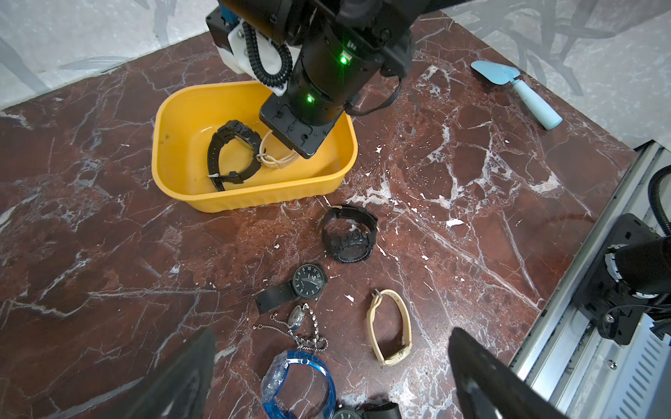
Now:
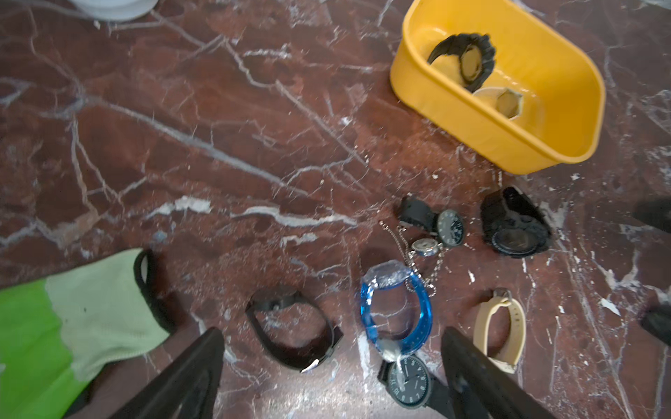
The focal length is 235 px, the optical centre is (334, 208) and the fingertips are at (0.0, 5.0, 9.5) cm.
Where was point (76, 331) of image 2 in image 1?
out of view
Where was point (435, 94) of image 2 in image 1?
[224, 201]
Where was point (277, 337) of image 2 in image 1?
out of view
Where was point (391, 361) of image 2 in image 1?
out of view
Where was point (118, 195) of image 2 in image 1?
out of view
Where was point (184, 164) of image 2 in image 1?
out of view
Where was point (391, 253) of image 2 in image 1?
[278, 342]
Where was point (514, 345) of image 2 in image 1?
[405, 322]
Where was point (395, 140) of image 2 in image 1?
[227, 247]
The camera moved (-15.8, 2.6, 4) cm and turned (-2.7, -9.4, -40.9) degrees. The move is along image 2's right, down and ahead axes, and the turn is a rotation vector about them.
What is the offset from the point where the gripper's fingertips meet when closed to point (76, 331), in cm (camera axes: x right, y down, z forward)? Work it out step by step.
Match in image 1: out of view, so can't triangulate
Depth by eye ~ 17.4 cm
Right of the camera ~ -19.1 cm
Down from the camera ~ 8.6 cm
Offset = (right, down, depth) - fingertips = (-19.1, 8.6, 17.4) - (0.0, 5.0, 9.5) = (-19.1, 3.6, 7.9) cm
If I closed now, would that point be between the fingertips? no
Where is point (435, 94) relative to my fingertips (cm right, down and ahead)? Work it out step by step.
Match in image 1: (224, 201)
Lens distortion: small
Corrected for the turn = (224, 201) rotated by (2.7, 9.4, 40.9) degrees = (297, 137)
Disparity in x = 297 - 435 = -138 px
Pixels from centre = 297 - 334 = -37 px
Depth = (focal length * move right - pixels from centre * move ahead) / disparity = (235 * (-15.8) - (-37) * 4) / (-138) = (-3713 - (-148)) / (-138) = -3565 / (-138) = 25.8 cm
Right of the camera ~ 11.1 cm
Down from the camera ~ -11.7 cm
Offset = (right, down, depth) - fingertips = (11.1, -11.7, 25.8) - (0.0, 5.0, 9.5) = (11.1, -16.7, 16.3) cm
If I closed now, would that point be between the fingertips? no
